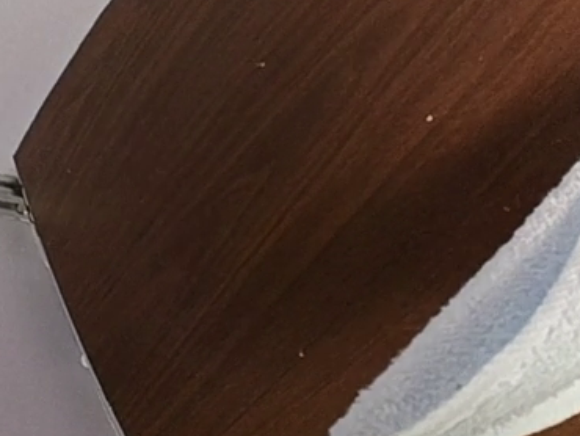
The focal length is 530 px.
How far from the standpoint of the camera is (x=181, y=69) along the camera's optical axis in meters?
0.34

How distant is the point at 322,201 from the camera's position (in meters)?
0.26

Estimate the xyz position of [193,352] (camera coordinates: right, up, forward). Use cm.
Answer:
(-5.7, -7.8, 29.8)

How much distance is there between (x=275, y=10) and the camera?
11.74 inches

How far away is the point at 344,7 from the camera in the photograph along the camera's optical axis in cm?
27.1

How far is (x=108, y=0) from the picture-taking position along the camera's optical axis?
40.5 cm

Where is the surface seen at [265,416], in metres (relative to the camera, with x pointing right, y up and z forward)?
(-0.013, -0.105, 0.266)

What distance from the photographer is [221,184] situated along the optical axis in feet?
0.99

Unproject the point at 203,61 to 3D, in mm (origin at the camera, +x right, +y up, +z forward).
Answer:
(-56, 100, 325)

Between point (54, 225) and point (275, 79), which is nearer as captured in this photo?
point (275, 79)

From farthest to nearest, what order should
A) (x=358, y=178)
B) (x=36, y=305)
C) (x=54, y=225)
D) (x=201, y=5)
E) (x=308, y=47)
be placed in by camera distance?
(x=36, y=305) → (x=54, y=225) → (x=201, y=5) → (x=308, y=47) → (x=358, y=178)

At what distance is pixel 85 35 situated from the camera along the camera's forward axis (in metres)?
0.42

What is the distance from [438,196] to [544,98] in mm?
66

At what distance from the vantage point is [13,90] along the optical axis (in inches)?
16.50

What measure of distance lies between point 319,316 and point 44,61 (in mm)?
336

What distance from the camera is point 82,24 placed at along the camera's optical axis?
0.41 metres

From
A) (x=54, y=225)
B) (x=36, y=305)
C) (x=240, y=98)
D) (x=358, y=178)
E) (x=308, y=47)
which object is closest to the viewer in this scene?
(x=358, y=178)

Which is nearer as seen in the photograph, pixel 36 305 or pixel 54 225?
pixel 54 225

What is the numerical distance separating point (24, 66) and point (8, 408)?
282 mm

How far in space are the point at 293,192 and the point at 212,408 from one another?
13.1 centimetres

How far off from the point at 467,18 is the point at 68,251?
1.054ft

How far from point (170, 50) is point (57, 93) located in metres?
0.15
